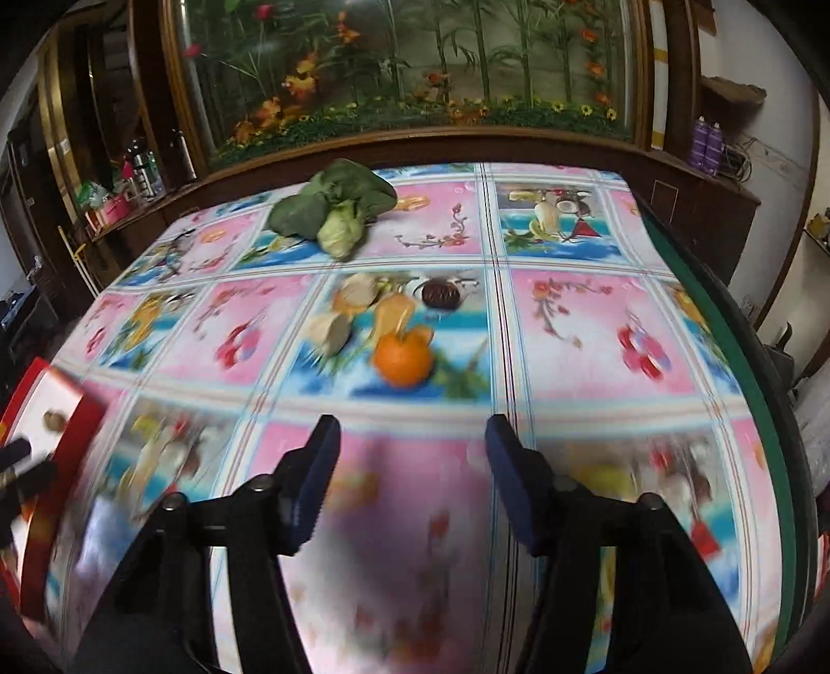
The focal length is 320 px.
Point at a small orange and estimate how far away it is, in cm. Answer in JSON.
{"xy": [402, 359], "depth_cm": 15.7}
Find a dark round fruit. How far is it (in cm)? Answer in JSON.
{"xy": [439, 293], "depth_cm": 20.9}
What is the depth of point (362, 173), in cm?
25.4
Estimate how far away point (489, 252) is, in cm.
25.9
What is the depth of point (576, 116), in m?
0.769
